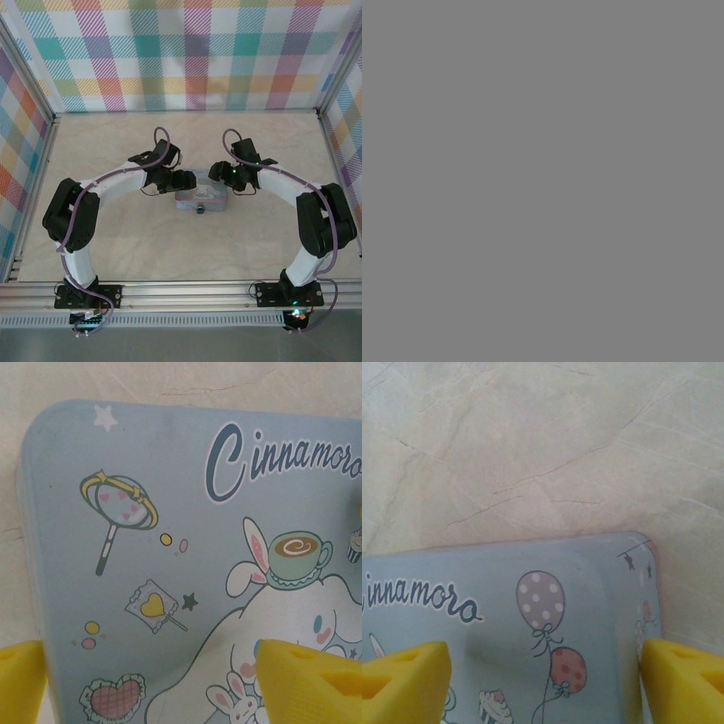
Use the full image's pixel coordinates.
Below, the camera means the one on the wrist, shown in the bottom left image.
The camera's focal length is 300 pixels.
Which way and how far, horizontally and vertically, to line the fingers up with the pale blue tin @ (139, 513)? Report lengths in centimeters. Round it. 0 to the left and 5 up
